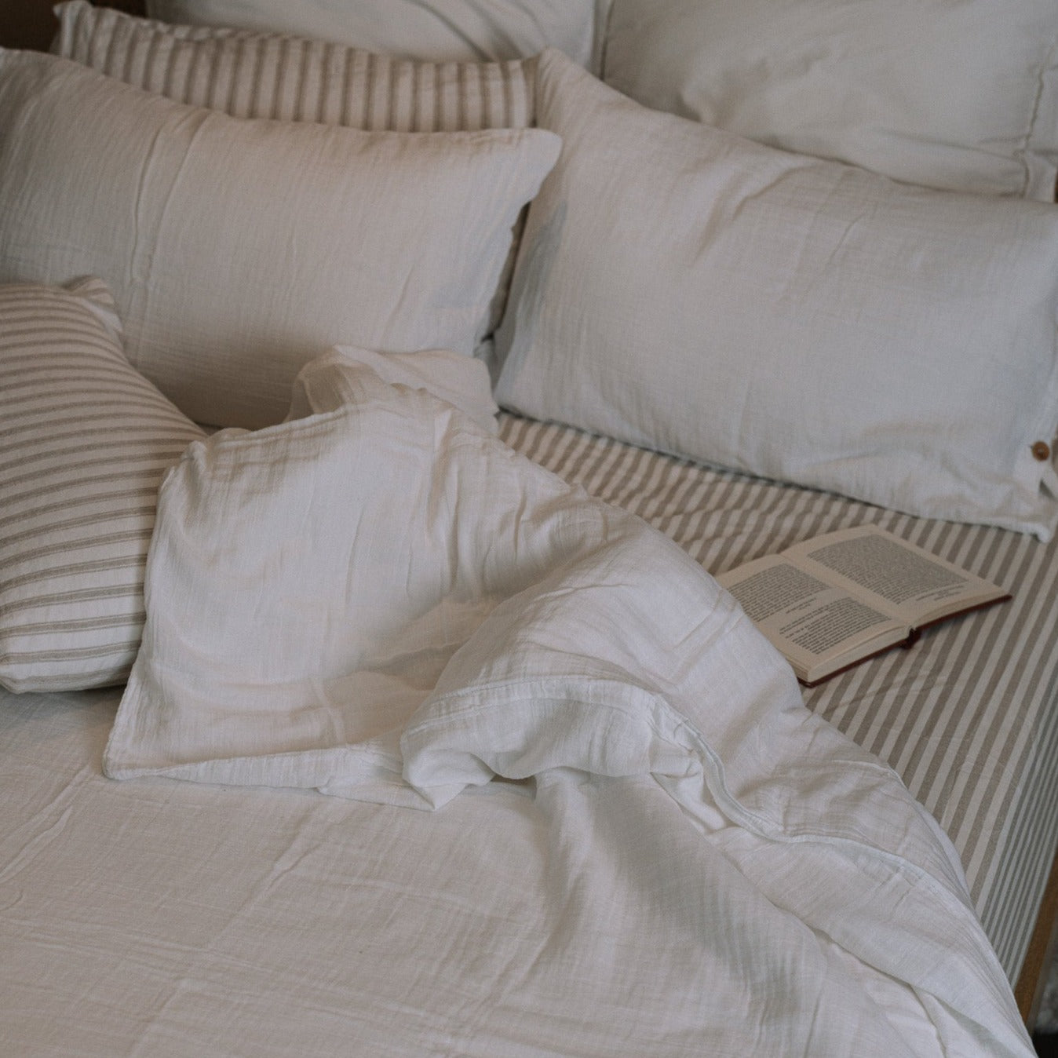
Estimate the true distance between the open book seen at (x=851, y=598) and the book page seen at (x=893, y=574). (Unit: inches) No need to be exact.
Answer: Straight line: 3 inches.
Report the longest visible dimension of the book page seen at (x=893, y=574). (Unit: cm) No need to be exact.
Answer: Roughly 22 centimeters at its longest.
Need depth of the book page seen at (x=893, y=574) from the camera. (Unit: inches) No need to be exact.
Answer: Roughly 72 inches from the viewpoint.
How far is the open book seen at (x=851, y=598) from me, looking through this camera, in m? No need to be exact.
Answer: Around 1.79 meters.
